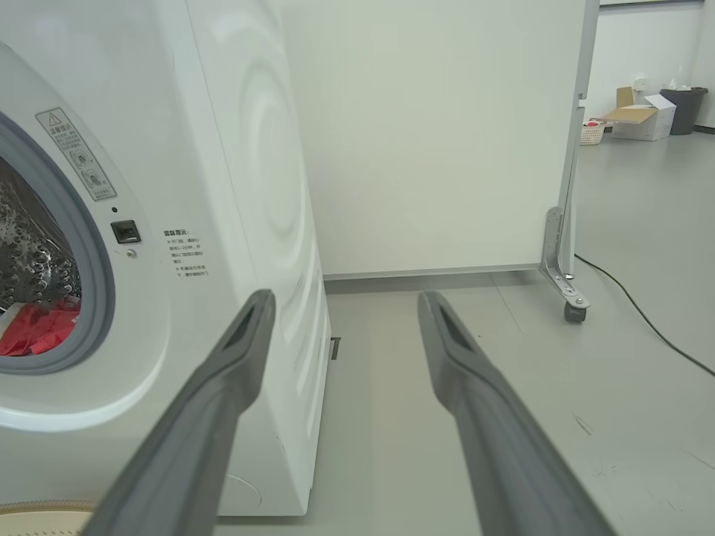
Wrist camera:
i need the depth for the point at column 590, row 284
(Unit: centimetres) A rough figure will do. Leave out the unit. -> 104
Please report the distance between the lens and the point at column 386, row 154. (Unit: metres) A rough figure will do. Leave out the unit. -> 0.86
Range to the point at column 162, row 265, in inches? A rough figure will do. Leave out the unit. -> 12
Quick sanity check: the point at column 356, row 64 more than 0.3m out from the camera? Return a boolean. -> True
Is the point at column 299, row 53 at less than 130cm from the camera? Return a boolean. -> True
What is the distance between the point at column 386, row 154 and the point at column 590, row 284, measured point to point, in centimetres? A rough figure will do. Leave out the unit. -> 67
